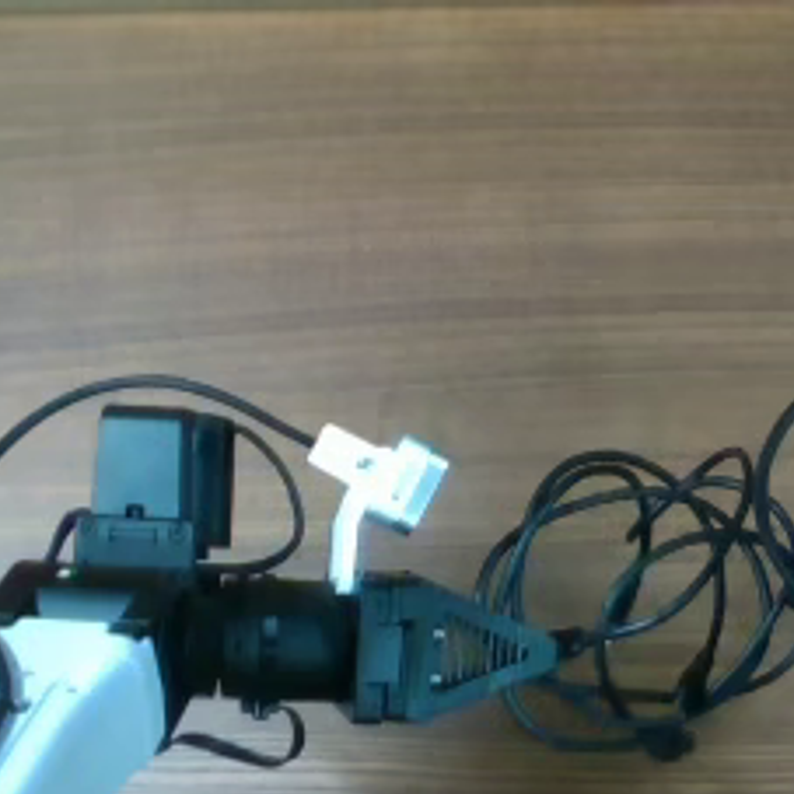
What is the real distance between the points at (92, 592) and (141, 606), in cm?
2.4
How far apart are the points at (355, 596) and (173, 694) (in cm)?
10.2
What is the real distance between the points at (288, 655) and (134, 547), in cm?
8.1
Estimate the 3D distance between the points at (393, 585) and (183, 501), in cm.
9.5
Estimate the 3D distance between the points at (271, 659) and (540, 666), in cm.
12.9
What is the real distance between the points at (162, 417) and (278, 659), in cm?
11.5
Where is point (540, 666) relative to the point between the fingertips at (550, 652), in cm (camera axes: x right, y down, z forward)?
-0.5, 0.7, -0.6
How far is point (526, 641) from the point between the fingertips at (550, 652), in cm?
1.6
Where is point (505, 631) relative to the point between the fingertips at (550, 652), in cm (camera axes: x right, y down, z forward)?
-2.1, -1.0, -1.6
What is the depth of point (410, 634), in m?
0.72
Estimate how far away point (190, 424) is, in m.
0.69
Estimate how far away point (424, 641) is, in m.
0.73
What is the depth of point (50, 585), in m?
0.62
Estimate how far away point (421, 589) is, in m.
0.72
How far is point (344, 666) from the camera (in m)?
0.71
